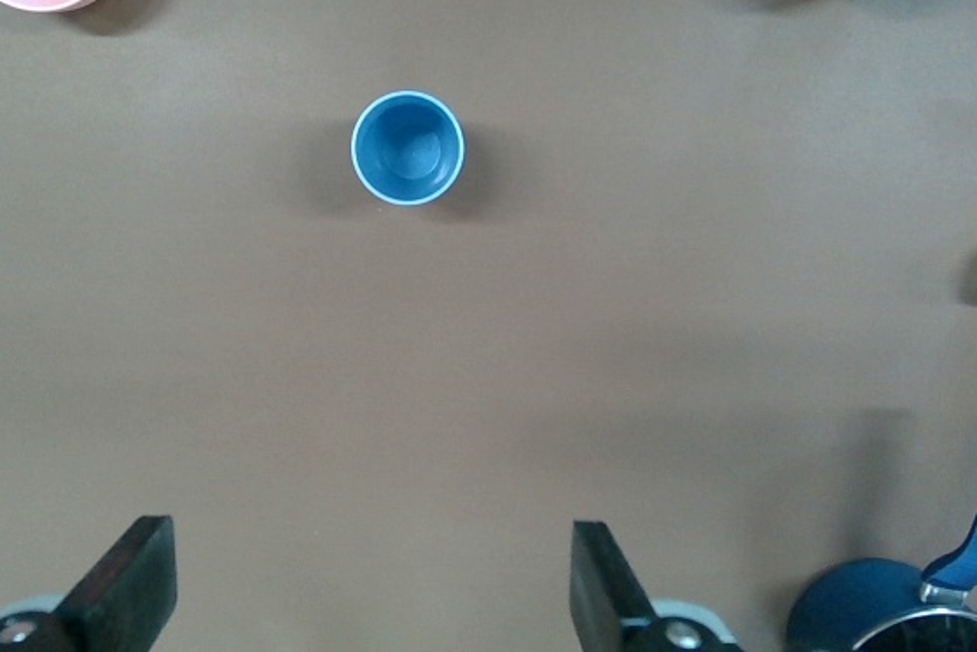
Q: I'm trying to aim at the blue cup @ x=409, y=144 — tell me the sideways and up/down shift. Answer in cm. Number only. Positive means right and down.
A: [0.3, -13.6]
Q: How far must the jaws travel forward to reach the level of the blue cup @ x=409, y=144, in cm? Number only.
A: 42.8
